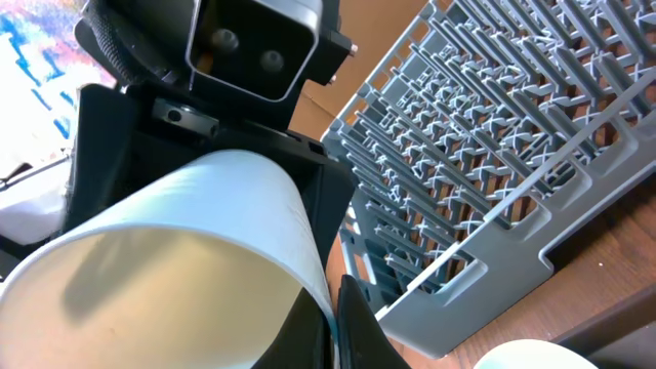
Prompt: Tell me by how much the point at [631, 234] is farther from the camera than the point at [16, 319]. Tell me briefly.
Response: About 203 millimeters further away.

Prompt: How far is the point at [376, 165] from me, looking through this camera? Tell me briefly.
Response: It's roughly 640 millimeters from the lens.

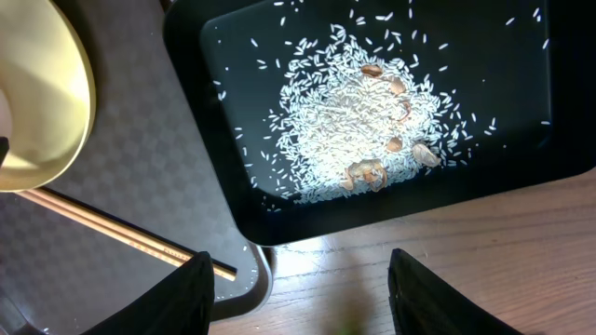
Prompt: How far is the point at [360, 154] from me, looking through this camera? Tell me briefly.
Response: It's roughly 241 millimeters from the lens.

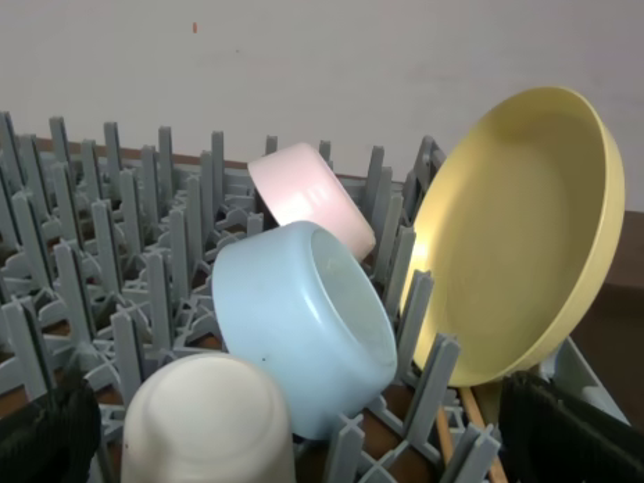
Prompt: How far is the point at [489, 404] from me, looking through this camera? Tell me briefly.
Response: It's roughly 276 millimeters from the lens.

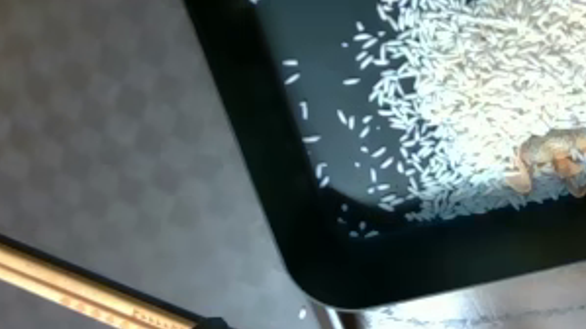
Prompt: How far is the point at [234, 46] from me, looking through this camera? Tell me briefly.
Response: It's roughly 249 millimeters from the lens.

